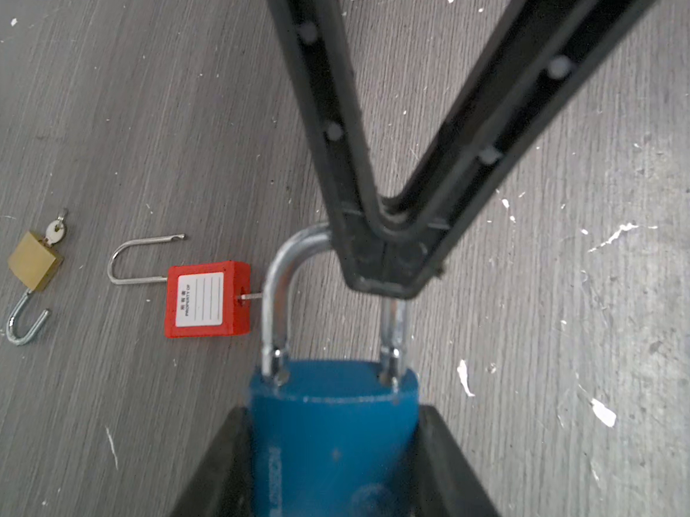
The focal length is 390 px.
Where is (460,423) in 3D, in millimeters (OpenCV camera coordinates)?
(57, 75, 208)

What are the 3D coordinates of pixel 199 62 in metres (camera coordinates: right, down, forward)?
(-0.108, -0.137, 0.274)

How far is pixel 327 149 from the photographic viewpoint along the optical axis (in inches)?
2.60

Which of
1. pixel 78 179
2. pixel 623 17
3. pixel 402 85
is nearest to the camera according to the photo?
pixel 623 17

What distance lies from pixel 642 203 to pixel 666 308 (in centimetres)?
4.7

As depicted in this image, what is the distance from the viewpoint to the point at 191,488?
0.072 meters

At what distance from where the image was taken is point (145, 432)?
248mm

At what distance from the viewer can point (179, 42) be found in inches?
11.09

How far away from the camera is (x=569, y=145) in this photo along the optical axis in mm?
209

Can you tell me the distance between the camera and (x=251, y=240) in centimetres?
24.6

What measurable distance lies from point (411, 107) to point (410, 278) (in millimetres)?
178

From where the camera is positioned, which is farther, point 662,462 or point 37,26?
point 37,26

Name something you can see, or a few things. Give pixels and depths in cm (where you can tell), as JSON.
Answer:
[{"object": "blue padlock", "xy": [331, 468], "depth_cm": 8.9}, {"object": "shackle", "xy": [280, 291]}, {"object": "red padlock", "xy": [209, 298], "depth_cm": 22.5}]

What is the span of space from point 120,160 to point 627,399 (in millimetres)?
334

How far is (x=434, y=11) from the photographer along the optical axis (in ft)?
0.771

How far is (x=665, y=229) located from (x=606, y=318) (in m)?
0.050

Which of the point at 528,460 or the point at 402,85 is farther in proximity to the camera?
the point at 402,85

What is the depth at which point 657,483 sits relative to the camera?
0.188m
